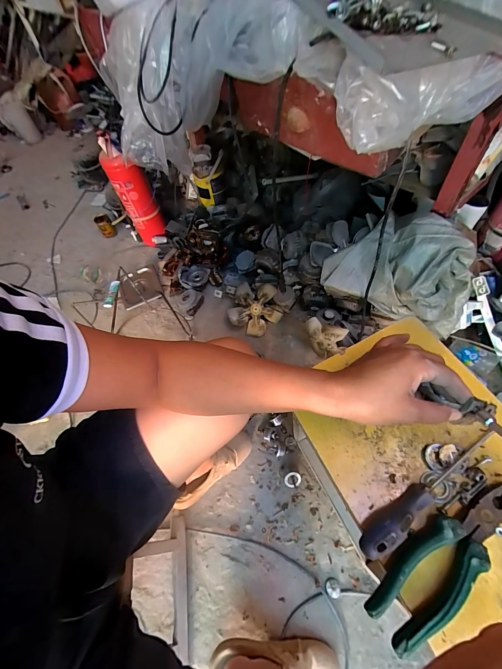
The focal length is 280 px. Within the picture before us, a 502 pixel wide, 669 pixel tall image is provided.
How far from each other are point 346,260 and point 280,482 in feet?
1.994

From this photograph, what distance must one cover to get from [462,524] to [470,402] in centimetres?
13.4

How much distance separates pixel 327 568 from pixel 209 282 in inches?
35.93

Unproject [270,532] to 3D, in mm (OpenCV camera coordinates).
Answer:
(45, 471, 672)

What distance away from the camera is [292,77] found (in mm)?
414

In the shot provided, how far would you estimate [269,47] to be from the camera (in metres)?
0.417

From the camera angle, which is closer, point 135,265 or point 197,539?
point 197,539

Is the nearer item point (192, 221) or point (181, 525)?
point (181, 525)

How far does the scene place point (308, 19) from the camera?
15.13 inches

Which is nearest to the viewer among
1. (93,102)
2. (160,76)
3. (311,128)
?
(311,128)

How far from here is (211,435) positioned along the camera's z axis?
1.243 ft

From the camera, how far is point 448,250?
656mm

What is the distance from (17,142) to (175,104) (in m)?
1.948

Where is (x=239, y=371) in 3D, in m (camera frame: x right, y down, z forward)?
(-0.012, 0.040, 0.300)

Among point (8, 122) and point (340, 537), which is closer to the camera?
point (340, 537)

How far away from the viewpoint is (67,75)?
1.666m

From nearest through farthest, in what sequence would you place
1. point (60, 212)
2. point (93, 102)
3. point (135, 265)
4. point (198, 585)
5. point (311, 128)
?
point (311, 128) → point (198, 585) → point (135, 265) → point (60, 212) → point (93, 102)

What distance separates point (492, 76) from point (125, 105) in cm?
69.9

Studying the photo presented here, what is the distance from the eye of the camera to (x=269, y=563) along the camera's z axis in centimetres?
64.5

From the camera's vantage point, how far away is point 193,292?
1015 mm

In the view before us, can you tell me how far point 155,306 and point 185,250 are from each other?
263 millimetres

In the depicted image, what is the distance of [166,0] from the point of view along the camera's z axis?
0.493 m

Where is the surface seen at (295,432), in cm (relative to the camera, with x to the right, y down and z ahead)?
(11.1, 24.3, 70.6)
